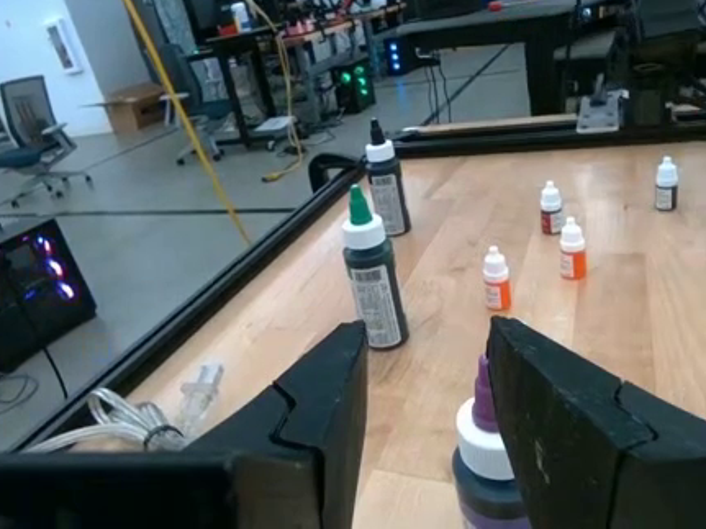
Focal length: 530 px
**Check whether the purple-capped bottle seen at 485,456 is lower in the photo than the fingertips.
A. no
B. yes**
B. yes

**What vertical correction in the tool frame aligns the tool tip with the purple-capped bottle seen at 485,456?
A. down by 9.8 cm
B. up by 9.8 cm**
A. down by 9.8 cm

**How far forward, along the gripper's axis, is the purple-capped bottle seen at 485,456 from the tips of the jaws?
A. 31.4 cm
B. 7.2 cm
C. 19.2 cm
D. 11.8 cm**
B. 7.2 cm

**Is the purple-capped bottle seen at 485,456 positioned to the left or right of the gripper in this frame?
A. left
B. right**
B. right

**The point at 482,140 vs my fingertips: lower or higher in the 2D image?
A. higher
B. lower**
A. higher

